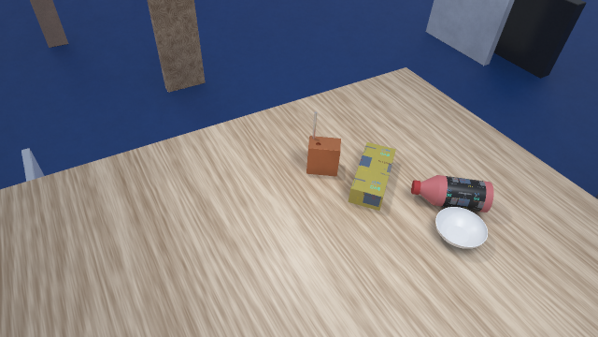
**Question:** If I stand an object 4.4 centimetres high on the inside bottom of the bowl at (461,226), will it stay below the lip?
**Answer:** no

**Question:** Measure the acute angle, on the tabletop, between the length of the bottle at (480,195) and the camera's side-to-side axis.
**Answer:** 9°

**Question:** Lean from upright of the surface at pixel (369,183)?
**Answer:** 90°

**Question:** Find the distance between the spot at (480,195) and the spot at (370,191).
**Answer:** 22.1 centimetres

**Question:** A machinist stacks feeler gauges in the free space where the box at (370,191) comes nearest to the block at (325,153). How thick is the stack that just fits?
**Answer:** 4.3 centimetres

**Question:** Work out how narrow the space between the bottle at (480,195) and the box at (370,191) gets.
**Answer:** 5.1 centimetres

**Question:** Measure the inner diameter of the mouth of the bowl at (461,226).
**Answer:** 9.7 centimetres

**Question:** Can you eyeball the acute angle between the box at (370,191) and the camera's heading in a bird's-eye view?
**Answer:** 17°

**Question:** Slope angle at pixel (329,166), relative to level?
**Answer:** 90°

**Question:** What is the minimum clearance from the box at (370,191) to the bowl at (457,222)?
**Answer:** 11.0 centimetres

